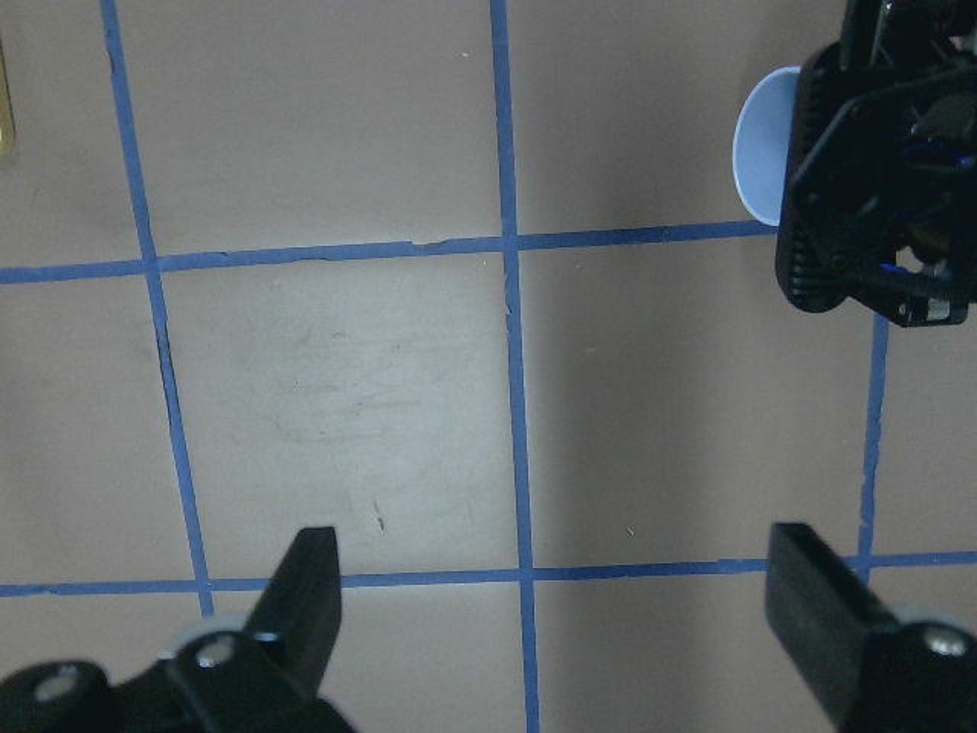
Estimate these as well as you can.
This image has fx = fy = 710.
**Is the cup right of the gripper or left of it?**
right

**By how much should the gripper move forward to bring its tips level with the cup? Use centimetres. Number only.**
26.3

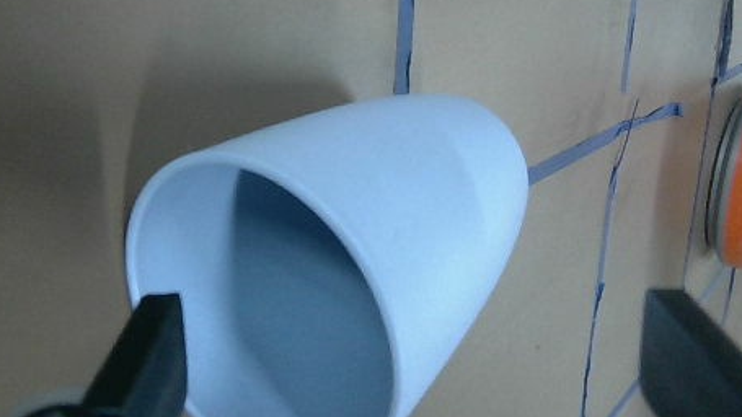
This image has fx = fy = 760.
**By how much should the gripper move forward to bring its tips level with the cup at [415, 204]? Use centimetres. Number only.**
1.4

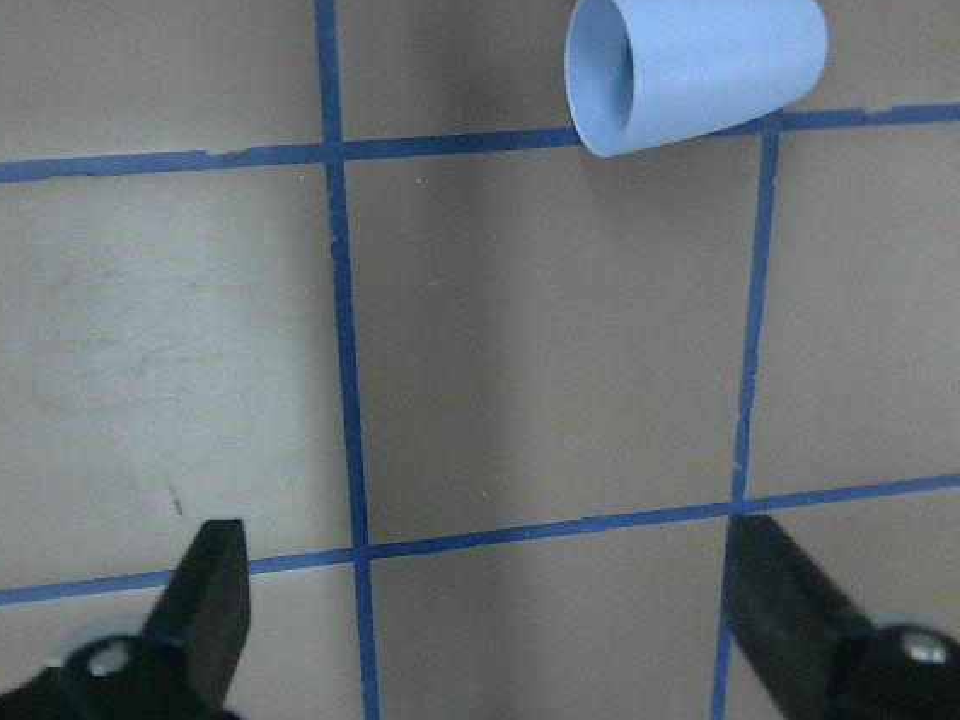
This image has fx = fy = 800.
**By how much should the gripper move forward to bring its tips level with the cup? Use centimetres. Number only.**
21.9

